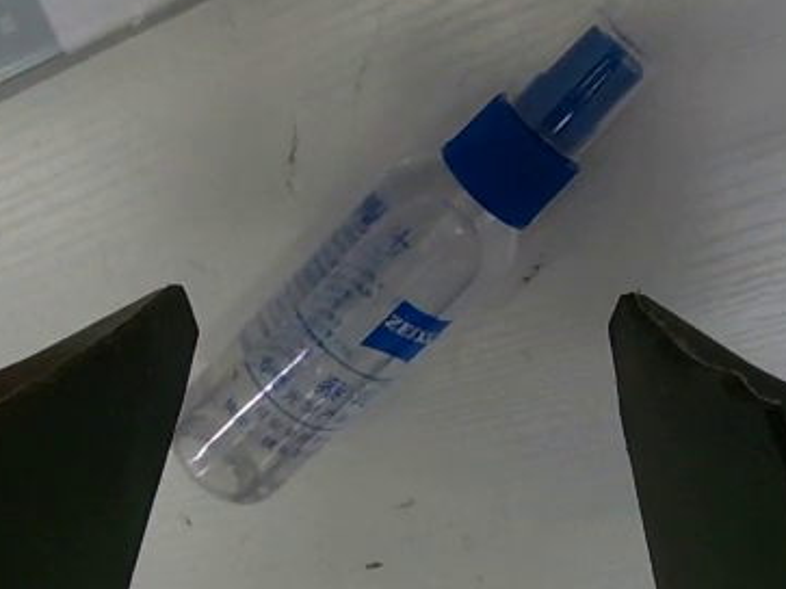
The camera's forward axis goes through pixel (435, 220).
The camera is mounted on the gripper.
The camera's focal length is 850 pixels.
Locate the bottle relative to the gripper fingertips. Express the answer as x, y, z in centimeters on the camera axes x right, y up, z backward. (0.5, 1.3, -1.4)
